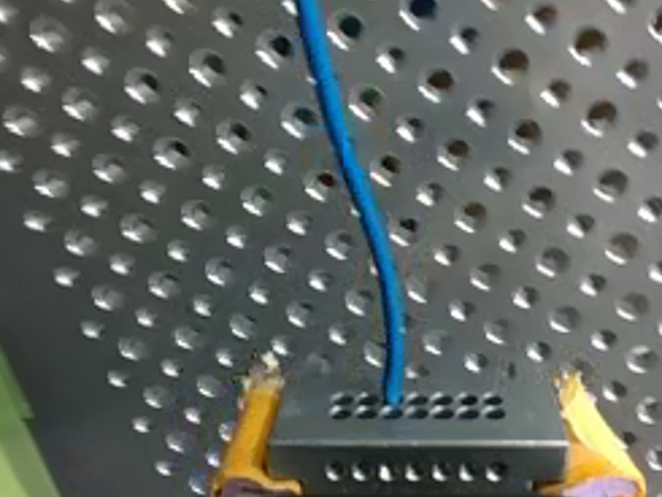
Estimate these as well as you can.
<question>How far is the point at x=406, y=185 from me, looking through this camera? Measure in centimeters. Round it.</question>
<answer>24 centimeters</answer>
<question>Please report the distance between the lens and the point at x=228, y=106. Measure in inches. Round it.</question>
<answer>9 inches</answer>
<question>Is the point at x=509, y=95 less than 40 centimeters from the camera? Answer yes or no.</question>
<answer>Yes</answer>
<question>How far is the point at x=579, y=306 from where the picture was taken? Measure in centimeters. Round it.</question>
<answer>24 centimeters</answer>
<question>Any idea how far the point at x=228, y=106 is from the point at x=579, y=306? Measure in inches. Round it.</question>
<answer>5 inches</answer>
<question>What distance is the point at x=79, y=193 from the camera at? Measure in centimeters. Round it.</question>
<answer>26 centimeters</answer>
